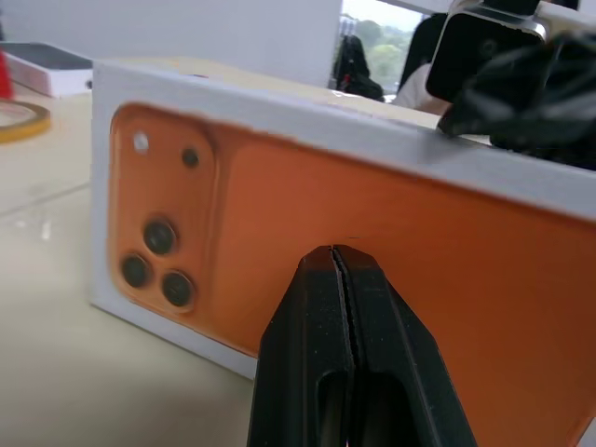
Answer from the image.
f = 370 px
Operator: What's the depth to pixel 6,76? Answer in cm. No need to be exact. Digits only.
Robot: 37
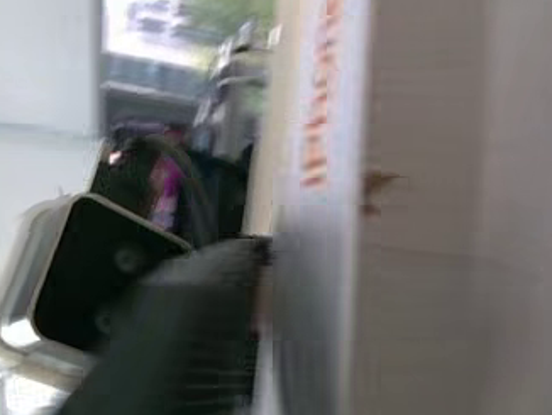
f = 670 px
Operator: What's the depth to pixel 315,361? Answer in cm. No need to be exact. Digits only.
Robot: 9
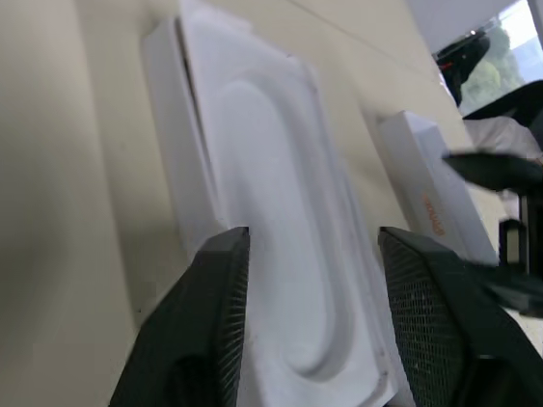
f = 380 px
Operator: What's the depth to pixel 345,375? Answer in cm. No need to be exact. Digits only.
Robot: 14
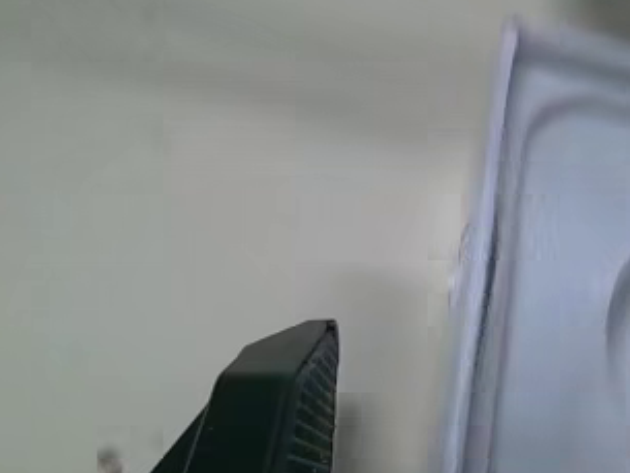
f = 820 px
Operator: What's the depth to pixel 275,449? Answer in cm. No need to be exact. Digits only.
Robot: 7
